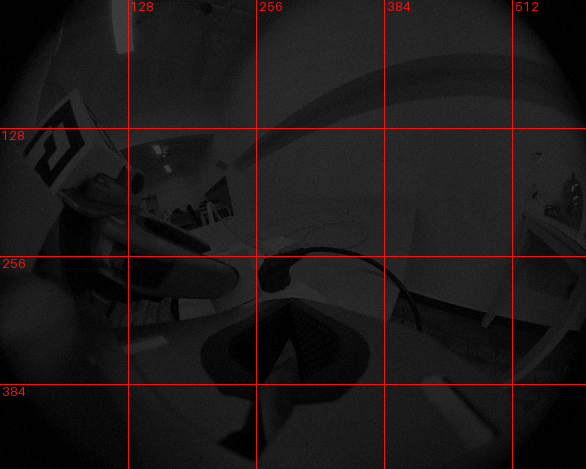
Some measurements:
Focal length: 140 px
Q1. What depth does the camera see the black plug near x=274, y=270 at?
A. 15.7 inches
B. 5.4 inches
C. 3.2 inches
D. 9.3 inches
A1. B. 5.4 inches

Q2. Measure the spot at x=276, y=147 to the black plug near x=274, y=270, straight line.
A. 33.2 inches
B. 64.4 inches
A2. B. 64.4 inches

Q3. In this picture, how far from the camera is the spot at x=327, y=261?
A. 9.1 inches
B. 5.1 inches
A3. A. 9.1 inches

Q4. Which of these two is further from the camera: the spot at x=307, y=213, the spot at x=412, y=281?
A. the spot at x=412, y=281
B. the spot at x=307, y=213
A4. A. the spot at x=412, y=281

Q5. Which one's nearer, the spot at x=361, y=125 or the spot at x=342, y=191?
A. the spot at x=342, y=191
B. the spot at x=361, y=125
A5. B. the spot at x=361, y=125

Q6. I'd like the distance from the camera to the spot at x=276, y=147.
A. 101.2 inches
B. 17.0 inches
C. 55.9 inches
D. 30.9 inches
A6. C. 55.9 inches

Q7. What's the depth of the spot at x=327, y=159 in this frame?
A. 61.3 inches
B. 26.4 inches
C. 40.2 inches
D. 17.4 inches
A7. C. 40.2 inches

